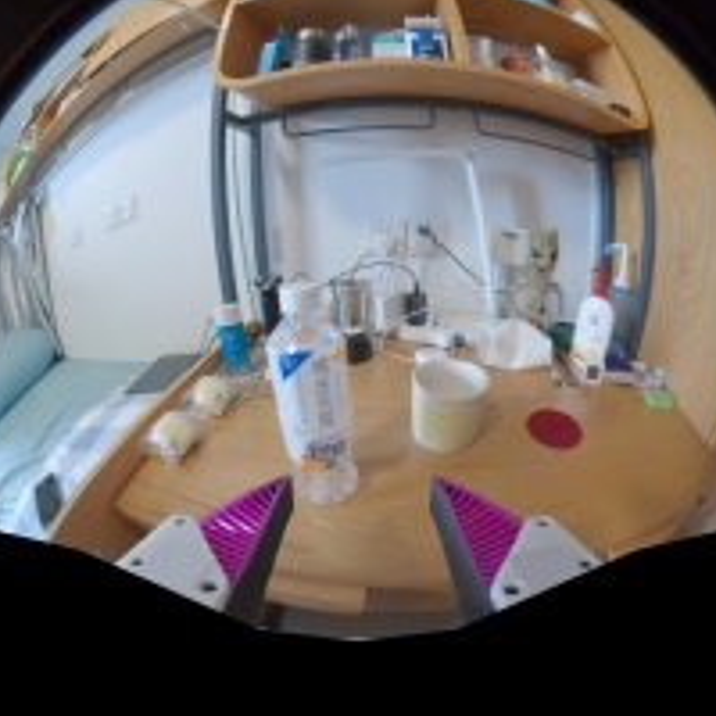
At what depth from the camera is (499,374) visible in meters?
0.51

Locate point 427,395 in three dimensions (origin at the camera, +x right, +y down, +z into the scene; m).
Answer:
(0.072, 0.039, 0.317)

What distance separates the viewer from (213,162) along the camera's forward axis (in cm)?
44.2

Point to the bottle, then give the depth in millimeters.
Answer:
(313, 395), 231 millimeters

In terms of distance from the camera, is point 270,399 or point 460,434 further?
point 270,399

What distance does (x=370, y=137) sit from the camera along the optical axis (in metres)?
0.55

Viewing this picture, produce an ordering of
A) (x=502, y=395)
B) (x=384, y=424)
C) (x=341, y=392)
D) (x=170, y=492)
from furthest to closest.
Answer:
1. (x=502, y=395)
2. (x=384, y=424)
3. (x=170, y=492)
4. (x=341, y=392)

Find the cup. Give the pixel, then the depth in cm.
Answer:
[449,402], 31.1 cm

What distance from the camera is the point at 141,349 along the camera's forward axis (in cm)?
86.7

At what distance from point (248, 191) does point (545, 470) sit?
0.76 m

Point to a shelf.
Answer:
(424, 84)

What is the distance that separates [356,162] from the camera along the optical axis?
575mm

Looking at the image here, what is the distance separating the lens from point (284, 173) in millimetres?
597

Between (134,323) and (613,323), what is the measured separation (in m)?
1.30

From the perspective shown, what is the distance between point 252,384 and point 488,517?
18.09 inches

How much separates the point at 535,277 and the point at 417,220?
0.28m

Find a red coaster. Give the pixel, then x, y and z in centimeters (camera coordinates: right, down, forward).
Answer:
(556, 427), at (28.1, 9.9, 37.0)

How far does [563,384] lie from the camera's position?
46.2 cm

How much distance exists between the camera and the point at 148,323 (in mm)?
823

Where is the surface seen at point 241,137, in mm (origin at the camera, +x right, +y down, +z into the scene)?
(-266, -500, 540)

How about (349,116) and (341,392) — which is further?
(349,116)
